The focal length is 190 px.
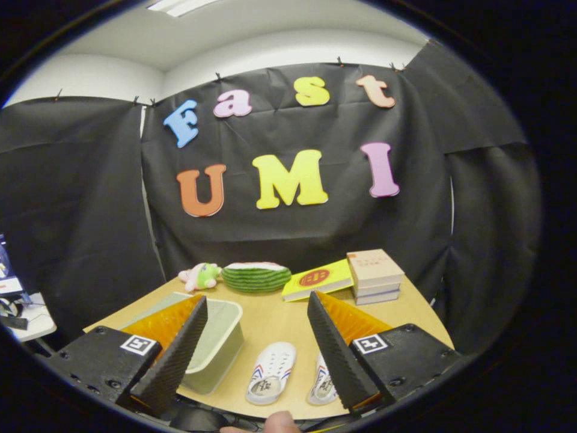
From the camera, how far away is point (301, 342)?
1.404 feet

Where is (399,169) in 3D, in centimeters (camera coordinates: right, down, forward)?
(57.0, -26.2, 82.6)

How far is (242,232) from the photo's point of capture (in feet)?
3.162

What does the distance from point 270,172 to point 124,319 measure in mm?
1003

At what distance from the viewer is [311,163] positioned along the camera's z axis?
89.3cm

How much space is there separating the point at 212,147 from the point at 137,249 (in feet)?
2.768

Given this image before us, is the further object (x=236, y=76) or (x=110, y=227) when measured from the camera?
(x=236, y=76)

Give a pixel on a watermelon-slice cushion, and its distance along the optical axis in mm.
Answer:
(256, 277), 701 mm

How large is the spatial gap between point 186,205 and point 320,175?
0.746 metres

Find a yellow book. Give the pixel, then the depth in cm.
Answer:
(317, 280), 68.7 cm

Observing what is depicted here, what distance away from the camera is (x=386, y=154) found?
2.701 ft

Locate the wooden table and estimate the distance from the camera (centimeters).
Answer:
(270, 319), 55.4 centimeters

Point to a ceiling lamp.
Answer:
[180, 6]

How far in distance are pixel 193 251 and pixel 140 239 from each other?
37.0 cm

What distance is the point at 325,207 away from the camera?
909 millimetres

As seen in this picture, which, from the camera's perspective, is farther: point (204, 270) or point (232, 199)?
point (232, 199)

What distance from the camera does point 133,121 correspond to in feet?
2.649

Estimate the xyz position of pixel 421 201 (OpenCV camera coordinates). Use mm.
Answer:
(700, -88, 827)

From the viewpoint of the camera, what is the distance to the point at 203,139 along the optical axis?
0.942 meters

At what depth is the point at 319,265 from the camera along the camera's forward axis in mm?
944

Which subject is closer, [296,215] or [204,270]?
[204,270]
